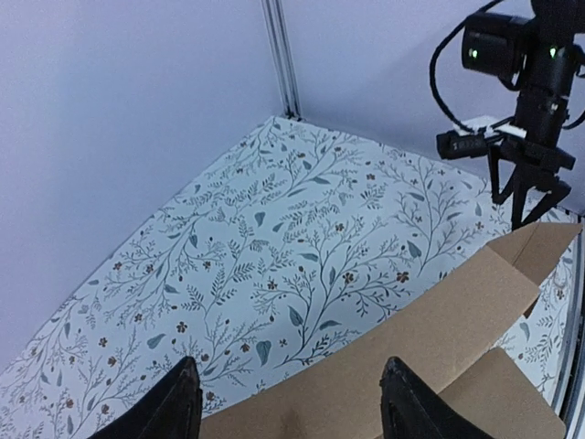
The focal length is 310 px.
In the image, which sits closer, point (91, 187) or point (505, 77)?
point (505, 77)

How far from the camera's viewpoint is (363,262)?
1.414 feet

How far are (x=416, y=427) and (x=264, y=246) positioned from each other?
1.381 ft

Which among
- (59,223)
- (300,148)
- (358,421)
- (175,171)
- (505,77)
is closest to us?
(358,421)

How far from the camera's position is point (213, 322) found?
0.402 m

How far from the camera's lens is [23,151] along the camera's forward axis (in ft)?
1.078

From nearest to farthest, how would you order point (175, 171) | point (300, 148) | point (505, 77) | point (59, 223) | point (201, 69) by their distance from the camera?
point (505, 77), point (59, 223), point (201, 69), point (175, 171), point (300, 148)

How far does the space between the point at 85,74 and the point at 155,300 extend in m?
0.363

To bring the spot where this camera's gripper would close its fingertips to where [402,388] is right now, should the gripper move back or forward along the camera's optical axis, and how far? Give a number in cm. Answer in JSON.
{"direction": "back", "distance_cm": 1.8}

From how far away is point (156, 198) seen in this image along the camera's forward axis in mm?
566

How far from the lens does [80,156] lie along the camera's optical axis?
41.1cm

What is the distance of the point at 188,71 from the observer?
511mm

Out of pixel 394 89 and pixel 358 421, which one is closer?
pixel 358 421

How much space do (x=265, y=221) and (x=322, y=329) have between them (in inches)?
8.21

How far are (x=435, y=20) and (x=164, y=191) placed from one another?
588 millimetres

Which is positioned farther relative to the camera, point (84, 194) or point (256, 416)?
point (84, 194)

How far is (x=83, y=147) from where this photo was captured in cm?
40.9

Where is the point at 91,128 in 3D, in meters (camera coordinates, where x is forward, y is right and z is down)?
(0.409, -0.310, -0.135)

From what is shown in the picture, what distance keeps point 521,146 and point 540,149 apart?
0.073 feet

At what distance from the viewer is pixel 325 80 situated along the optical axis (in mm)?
663

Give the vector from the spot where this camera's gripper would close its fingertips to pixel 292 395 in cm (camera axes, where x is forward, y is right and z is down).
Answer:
(7.2, 0.1, 5.5)

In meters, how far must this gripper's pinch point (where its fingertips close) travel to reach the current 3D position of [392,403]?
0.034

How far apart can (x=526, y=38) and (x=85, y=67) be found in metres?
0.554

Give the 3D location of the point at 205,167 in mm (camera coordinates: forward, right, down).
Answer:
(640, -180, -99)

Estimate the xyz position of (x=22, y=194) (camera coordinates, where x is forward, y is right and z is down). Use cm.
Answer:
(34.7, -40.0, -3.0)

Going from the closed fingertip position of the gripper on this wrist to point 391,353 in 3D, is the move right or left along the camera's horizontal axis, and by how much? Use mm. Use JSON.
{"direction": "right", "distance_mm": 61}

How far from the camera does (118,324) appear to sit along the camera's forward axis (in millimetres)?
416
